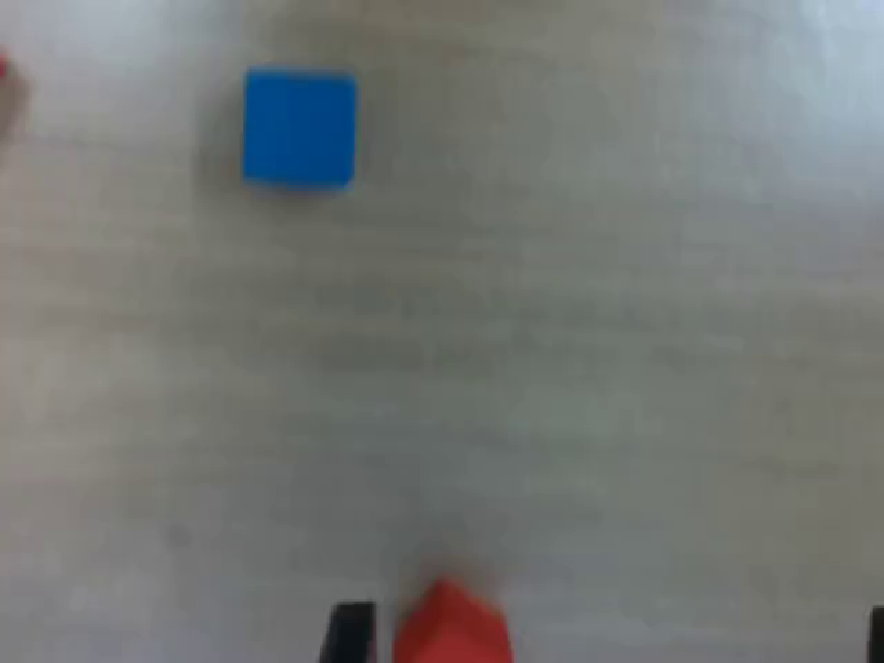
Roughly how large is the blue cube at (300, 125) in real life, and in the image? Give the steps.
Physical size ≈ 2.7 cm
Opposite edges: (298, 187), (302, 71)
Size in the image = √((302 - 298)² + (187 - 71)²) = 116 px
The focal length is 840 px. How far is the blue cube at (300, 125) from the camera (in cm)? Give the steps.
Distance = focal length × physical size / size in the image = 840 × 2.7 / 116 = 19.6 cm
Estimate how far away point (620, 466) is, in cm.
25.6
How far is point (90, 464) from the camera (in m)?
0.25
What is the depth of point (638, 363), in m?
0.25
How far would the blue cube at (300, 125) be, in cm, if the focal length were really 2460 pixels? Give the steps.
Distance = focal length × physical size / size in the image = 2460 × 2.7 / 116 = 57.3 cm
